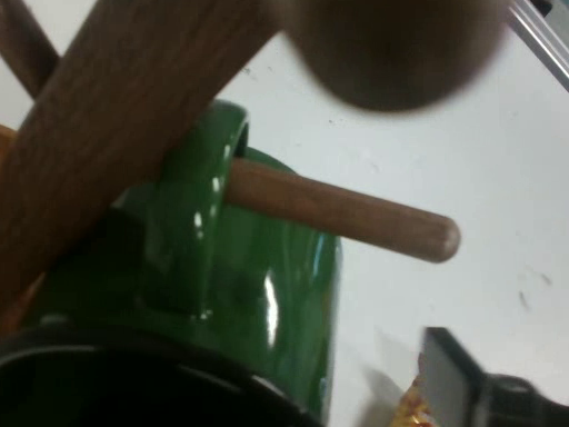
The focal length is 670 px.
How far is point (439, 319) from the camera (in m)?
0.389
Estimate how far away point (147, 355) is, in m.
0.133
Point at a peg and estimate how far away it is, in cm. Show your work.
Position in the image: (348, 218)
Opposite edges: (231, 180), (459, 245)
Apparent size = √((459 - 231)² + (245 - 180)²) = 237 px
Real size ≈ 4.5 cm
Distance from the camera = focal length × real size / apparent size = 670 × 4.5 / 237 = 12.7 cm
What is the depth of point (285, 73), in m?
0.399
